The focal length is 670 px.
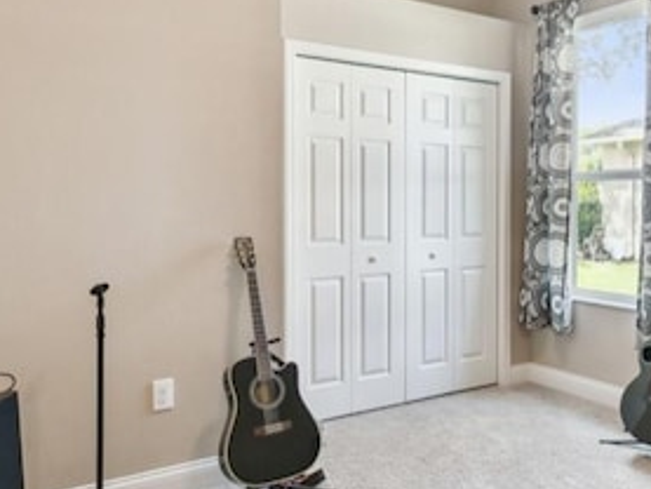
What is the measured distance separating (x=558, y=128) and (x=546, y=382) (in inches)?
61.5

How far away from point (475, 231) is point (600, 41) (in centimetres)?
132

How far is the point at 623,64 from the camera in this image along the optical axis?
11.3 ft

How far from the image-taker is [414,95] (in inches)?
146

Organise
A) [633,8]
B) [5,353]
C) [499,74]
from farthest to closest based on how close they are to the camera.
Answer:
[499,74] > [633,8] > [5,353]

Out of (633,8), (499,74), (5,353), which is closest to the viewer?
(5,353)

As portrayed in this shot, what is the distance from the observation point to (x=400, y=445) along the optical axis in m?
3.20

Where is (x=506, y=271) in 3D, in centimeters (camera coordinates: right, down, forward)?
(115, 17, 408)

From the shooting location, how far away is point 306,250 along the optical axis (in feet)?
11.4

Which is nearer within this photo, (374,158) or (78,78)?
(78,78)

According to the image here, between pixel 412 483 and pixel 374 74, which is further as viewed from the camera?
pixel 374 74

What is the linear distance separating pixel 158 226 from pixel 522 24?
8.86 ft

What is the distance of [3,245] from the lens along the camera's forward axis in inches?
95.9

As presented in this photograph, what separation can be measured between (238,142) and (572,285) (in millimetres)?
2187

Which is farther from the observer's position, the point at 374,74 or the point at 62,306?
the point at 374,74

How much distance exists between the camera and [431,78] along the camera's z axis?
3758 millimetres

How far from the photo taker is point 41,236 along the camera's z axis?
2.48m

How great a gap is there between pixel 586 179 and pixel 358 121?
139 centimetres

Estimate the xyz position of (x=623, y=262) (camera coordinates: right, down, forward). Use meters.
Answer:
(1.67, 0.10, 3.54)

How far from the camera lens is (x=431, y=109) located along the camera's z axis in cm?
377

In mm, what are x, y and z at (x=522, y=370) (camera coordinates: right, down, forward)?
(1266, 794, 4138)

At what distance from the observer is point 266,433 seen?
261 centimetres

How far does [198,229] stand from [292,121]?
915mm
